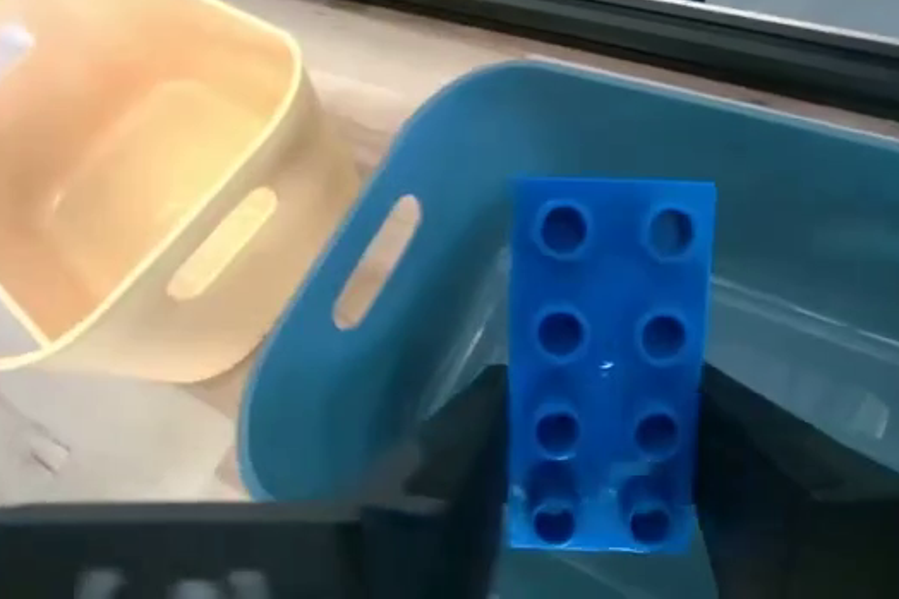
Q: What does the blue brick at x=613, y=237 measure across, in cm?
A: About 3.0 cm.
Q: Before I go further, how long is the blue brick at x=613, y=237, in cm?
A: About 6.1 cm.
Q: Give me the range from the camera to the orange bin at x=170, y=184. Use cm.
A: About 29.7 cm.
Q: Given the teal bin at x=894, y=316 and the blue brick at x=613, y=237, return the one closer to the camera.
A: The blue brick.
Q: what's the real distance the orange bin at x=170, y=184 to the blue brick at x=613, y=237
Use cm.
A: About 30.2 cm.
